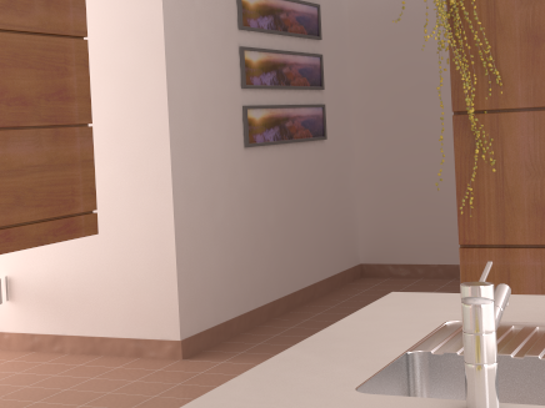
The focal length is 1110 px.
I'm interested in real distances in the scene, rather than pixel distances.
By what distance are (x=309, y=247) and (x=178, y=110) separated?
2054mm

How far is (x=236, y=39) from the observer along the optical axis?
648cm

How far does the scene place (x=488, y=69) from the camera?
3331 mm

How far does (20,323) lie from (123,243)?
82 cm

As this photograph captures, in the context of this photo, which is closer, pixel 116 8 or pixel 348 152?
pixel 116 8

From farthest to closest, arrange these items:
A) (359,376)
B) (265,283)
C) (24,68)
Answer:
1. (265,283)
2. (24,68)
3. (359,376)

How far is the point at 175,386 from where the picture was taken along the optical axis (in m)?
5.18

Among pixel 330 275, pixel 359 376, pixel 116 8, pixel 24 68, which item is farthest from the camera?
pixel 330 275

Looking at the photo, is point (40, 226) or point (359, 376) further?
point (40, 226)

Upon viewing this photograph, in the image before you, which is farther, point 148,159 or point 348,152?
point 348,152

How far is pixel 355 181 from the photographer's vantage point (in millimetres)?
8460

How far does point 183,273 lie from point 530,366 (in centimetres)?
400

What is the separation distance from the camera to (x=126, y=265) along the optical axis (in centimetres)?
584

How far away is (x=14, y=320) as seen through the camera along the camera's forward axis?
20.2 feet

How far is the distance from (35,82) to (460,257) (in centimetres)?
162

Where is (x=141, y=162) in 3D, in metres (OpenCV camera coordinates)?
(-0.68, -0.21, 5.75)

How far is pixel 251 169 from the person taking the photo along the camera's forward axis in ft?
21.8

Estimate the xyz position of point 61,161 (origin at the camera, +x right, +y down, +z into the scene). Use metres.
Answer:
(-0.78, -0.16, 4.08)

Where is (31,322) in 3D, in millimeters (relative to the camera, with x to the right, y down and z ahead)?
(-1336, 661, 6102)

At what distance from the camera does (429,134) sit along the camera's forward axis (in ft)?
27.0

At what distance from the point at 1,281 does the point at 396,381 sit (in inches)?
182

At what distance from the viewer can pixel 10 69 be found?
3.79 metres

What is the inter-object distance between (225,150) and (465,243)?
3056 mm
